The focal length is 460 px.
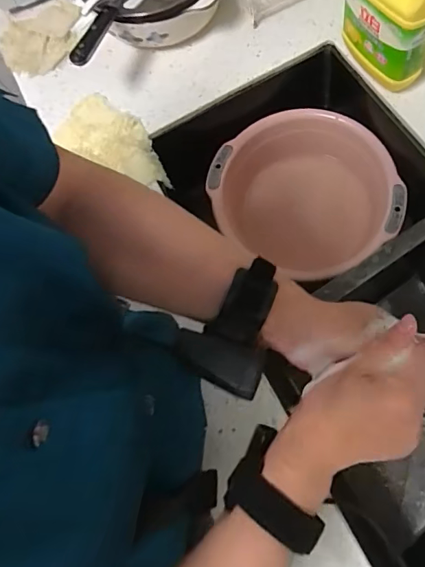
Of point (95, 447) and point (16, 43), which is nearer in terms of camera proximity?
point (95, 447)

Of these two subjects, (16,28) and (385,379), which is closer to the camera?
(385,379)

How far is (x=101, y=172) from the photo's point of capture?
1.208 ft

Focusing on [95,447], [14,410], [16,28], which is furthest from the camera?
[16,28]

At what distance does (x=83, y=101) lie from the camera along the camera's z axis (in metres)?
0.739

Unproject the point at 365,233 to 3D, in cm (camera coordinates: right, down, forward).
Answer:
(29.5, -10.1, 84.4)

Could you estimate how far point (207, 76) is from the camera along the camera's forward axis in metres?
0.710

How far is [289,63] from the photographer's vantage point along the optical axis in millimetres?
691

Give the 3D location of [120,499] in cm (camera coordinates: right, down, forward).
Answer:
(-4.8, 11.9, 33.7)

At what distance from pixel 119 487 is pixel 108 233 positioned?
0.524 feet

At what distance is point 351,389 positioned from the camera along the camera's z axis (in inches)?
13.91

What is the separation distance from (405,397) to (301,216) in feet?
1.968

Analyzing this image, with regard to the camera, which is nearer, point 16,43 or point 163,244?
point 163,244

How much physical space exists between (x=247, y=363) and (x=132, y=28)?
0.567 meters

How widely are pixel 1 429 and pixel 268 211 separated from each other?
0.710 m

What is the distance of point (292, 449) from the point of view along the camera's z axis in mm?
359

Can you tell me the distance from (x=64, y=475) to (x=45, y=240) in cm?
12.6

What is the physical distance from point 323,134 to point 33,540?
700mm

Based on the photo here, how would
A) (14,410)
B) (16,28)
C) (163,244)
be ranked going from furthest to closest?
(16,28), (163,244), (14,410)

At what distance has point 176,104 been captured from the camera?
714mm

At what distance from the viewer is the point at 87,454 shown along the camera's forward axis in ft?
1.034

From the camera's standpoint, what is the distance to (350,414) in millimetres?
348

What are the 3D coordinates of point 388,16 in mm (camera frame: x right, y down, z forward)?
(229, -351, 507)
